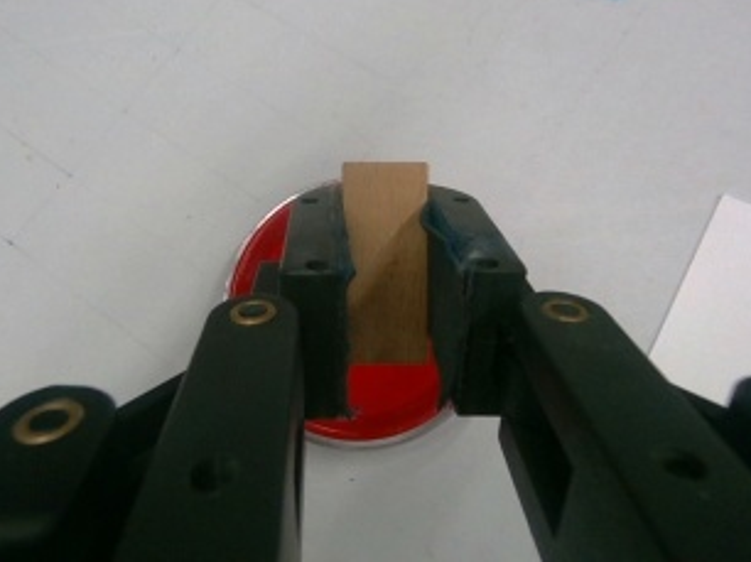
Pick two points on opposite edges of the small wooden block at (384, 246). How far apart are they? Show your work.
True size ≈ 3.9 cm
Edge pixels: (384, 163), (384, 361)
Apparent size = 361 − 163 = 198 px
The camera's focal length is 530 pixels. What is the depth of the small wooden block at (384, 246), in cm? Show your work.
Depth = focal length × true size ÷ apparent size = 530 × 3.9 ÷ 198 = 10.4 cm
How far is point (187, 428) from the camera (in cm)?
5.7
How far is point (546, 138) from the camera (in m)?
0.180
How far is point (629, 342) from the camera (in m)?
0.072
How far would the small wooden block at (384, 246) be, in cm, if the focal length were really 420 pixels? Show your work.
Depth = focal length × true size ÷ apparent size = 420 × 3.9 ÷ 198 = 8.3 cm
